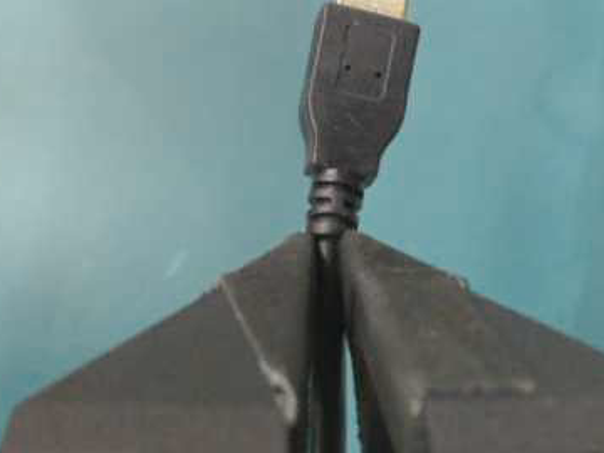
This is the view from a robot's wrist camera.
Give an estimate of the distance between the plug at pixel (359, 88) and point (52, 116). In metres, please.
0.124 metres
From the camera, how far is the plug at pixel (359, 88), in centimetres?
16.1 centimetres
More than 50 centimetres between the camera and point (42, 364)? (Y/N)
N
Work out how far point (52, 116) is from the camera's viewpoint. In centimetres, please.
26.4 centimetres
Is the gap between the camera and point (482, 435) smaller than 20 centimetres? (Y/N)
Y
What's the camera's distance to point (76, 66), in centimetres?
26.9 centimetres
